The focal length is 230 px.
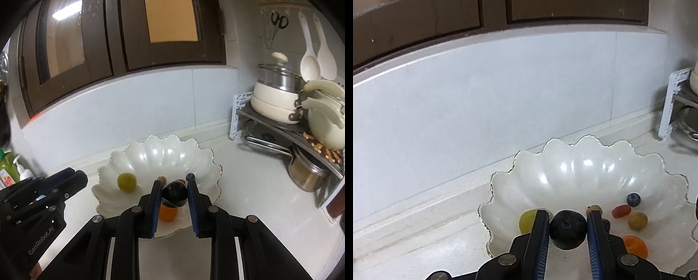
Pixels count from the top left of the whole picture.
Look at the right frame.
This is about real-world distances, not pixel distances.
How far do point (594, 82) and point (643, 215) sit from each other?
241 mm

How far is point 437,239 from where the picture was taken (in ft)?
1.053

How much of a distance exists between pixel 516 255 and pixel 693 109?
0.630 meters

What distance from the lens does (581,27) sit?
0.356m

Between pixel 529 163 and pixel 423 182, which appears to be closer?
pixel 423 182

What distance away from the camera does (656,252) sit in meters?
0.227

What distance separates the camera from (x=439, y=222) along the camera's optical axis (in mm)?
342

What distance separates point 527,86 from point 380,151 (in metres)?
0.235

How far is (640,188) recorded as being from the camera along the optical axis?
12.65 inches

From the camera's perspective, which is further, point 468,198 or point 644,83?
point 644,83

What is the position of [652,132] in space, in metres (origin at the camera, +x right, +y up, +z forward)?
(0.316, 0.024, 0.510)

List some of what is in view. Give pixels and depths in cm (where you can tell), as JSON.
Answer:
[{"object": "orange fruit", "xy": [635, 245], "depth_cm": 22.1}, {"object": "green grape", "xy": [528, 221]}, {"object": "tan longan-like fruit", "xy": [637, 221], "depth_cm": 26.9}, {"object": "white scalloped glass bowl", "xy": [593, 167]}, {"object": "red cherry tomato", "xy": [621, 210], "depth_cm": 29.6}]

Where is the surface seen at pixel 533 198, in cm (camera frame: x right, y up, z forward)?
(1.2, -9.1, 34.8)

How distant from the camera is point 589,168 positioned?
372 mm

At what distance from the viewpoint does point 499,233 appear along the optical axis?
0.267m

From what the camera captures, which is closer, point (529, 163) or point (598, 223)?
point (598, 223)

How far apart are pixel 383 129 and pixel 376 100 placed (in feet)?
0.132

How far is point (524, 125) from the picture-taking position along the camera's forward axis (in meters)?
0.363
